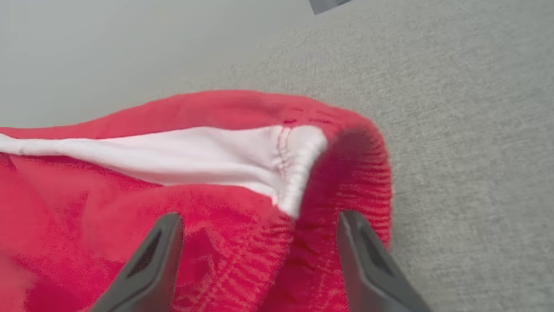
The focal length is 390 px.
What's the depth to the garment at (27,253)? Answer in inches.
6.6

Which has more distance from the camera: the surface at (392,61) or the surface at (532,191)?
surface at (392,61)

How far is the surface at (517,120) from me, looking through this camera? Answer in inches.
5.1

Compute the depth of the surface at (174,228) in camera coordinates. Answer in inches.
3.7

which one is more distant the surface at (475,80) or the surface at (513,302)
surface at (475,80)

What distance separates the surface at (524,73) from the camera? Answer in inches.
5.6

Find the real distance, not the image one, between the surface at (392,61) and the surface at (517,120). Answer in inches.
2.7

